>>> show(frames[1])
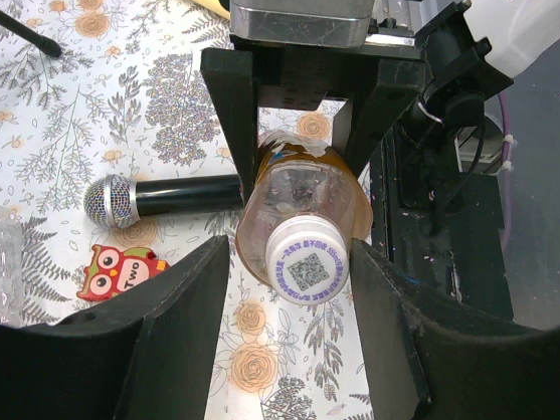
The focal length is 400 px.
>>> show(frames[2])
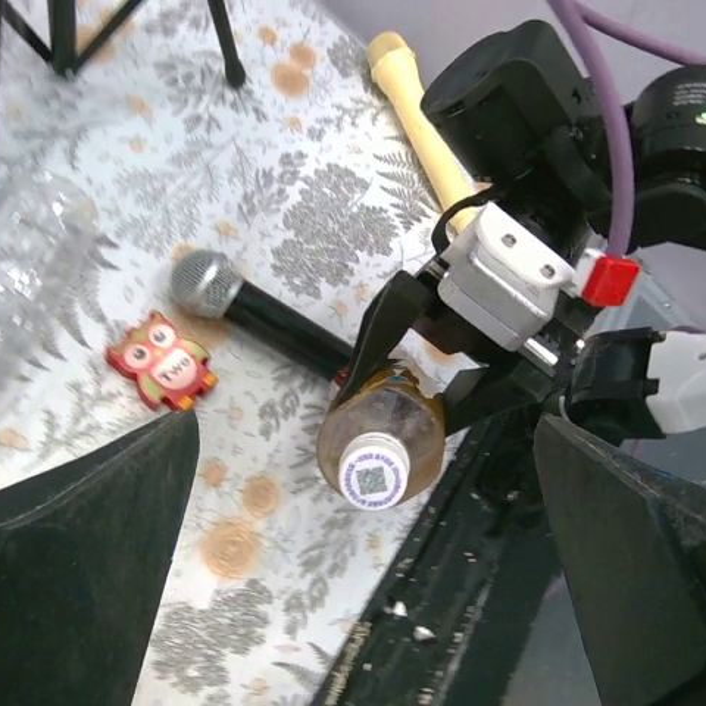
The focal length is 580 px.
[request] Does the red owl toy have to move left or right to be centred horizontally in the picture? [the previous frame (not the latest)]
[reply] right
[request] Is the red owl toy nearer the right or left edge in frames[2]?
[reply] left
